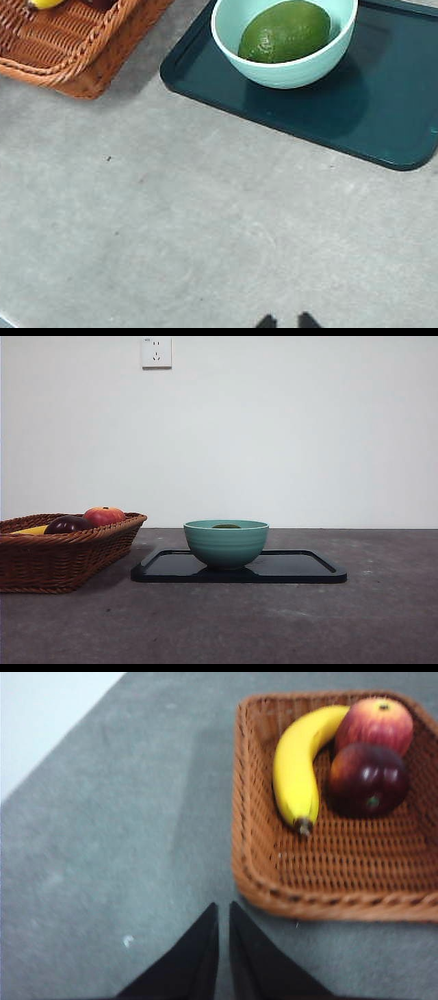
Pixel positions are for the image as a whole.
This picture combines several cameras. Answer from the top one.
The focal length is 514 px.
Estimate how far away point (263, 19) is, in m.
0.421
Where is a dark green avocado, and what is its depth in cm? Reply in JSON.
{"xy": [286, 31], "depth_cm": 41.2}
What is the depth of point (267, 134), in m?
0.437
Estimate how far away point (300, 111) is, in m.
0.438
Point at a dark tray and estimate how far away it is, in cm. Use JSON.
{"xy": [412, 82], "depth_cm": 42.9}
